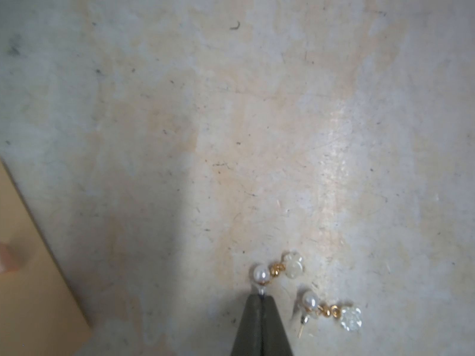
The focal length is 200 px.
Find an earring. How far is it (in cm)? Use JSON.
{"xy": [347, 314], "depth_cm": 9.5}
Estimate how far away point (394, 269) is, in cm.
9.9
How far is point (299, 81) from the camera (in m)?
0.097
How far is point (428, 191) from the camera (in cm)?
10.0
